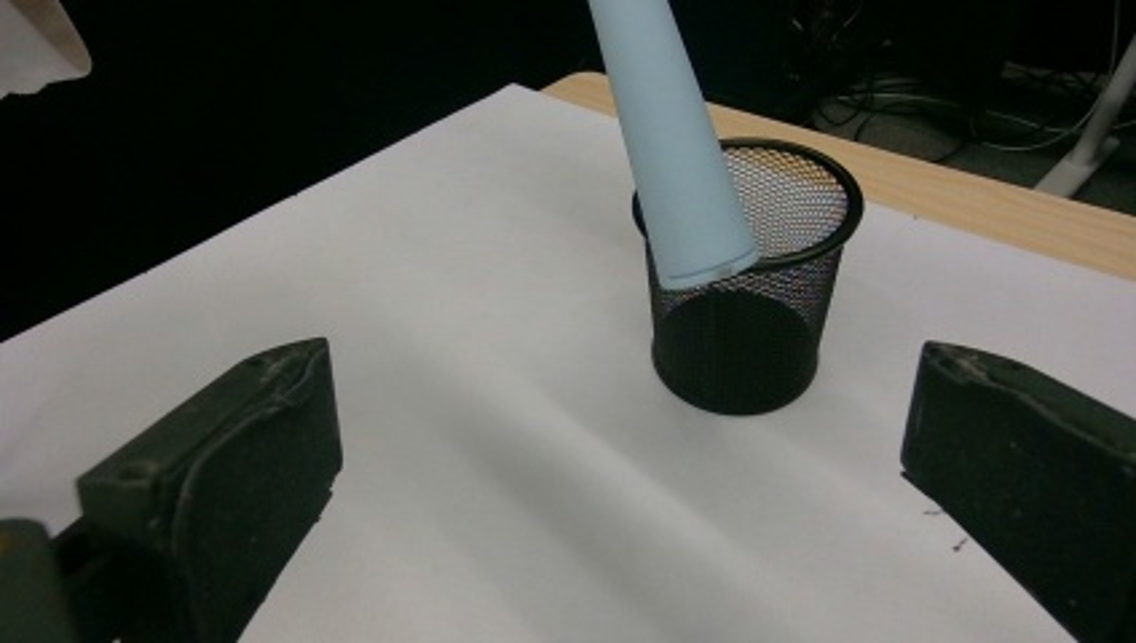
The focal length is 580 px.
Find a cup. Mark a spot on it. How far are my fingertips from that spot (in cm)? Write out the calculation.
Where the fingertips would meet: at (612, 365), depth: about 11.2 cm
Cup: at (740, 328), depth: about 23.7 cm
Ahead = object depth - fingertip depth = 23.7 - 11.2 = 12.5 cm
Right of the fingertips: about 6.2 cm
Down from the fingertips: about -0.6 cm
Distance = sqrt(ahead^2 + right^2 + down^2) = sqrt(12.5^2 + 6.2^2 + (-0.6)^2) = 14.0 cm
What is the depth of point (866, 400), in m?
0.274
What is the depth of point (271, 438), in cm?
6.8
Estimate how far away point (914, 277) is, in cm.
32.5
